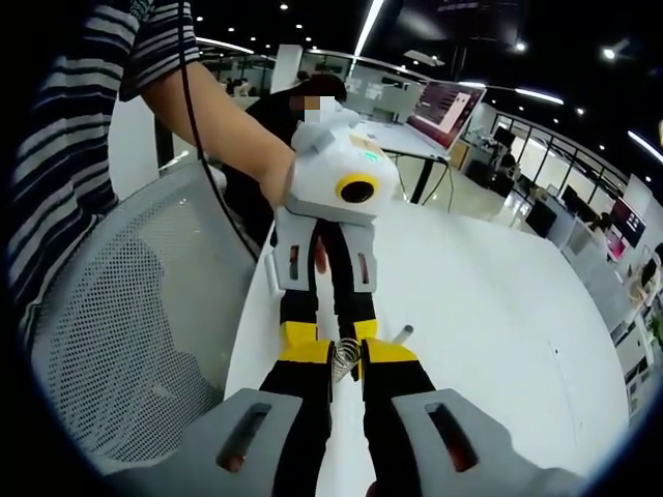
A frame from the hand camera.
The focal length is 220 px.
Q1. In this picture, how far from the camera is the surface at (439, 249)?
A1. That's 44.9cm.

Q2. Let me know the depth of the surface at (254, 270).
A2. It's 31.9cm away.

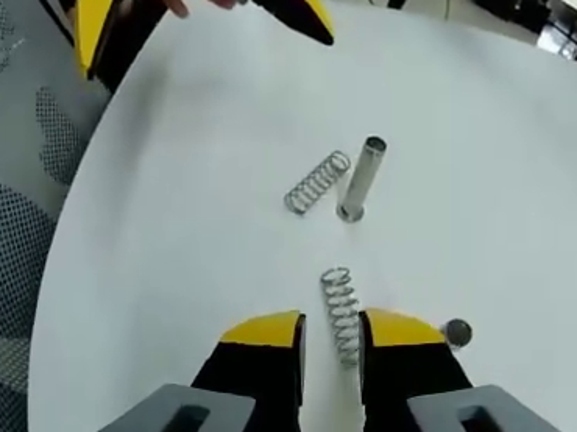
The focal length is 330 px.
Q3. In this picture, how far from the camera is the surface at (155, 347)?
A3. That's 14.1cm.

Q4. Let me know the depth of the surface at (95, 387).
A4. It's 12.3cm away.

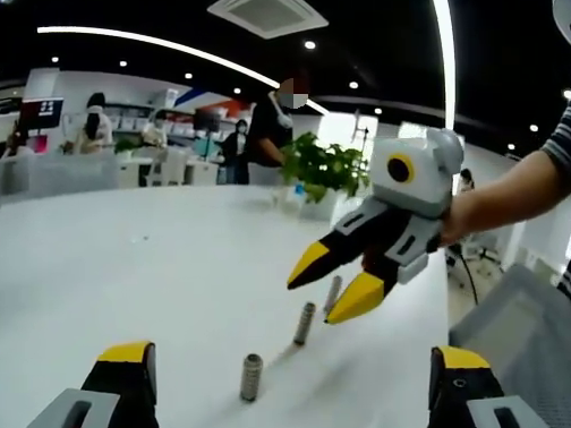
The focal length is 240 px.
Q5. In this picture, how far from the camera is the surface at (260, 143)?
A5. That's 144.3cm.

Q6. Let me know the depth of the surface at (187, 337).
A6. It's 22.9cm away.

